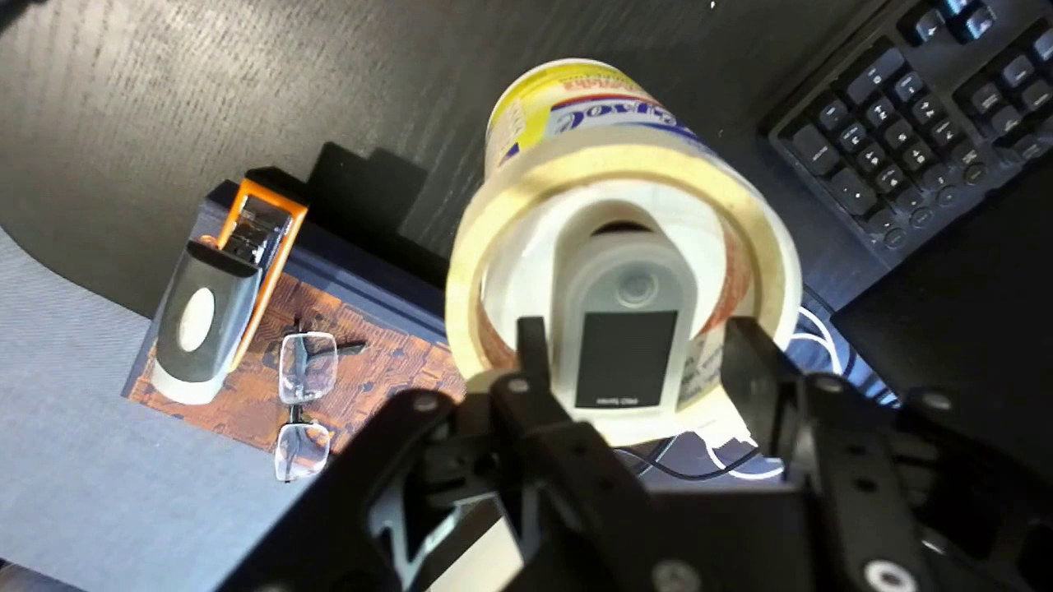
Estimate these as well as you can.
Which side of the dark screen, right or left from the camera's view, can a gripper come in from sideways with no risk of bumping the stapler?
Answer:
Right.
Looking through the camera, which side of the masking tape does the stapler not sit on, right or left?
Answer:
Right.
If the camera fired its flash, would the stapler catch less of that light than the dark screen?
Answer:
Yes.
